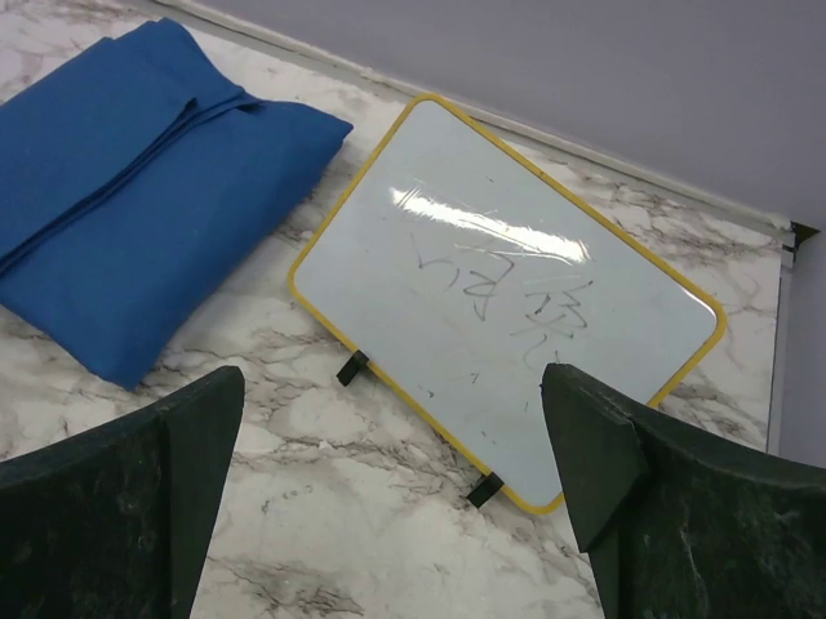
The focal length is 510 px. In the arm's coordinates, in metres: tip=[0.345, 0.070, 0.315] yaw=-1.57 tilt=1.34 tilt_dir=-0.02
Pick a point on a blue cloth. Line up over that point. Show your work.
Blue cloth: pixel (147, 173)
Going straight down, the gripper lands at: (371, 496)
Offset right in the image ≈ -0.205 m
Offset up in the image ≈ 0.261 m
Image right, in the arm's axes = (cos(yaw), sin(yaw)) = (cos(-1.57), sin(-1.57)) = (0.001, -1.000)
Image up, in the arm's axes = (-sin(yaw), cos(yaw)) = (1.000, 0.001)
Move = offset right · image right + offset up · image up = -0.205 · (0.001, -1.000) + 0.261 · (1.000, 0.001) = (0.261, 0.205) m
Target = tip + move = (0.345, 0.070) + (0.261, 0.205) = (0.606, 0.275) m
Distance to move = √(0.261² + 0.205²) = 0.332 m
Lined up to begin with (within 0.02 m)? 0.332 ≥ 0.02, so no
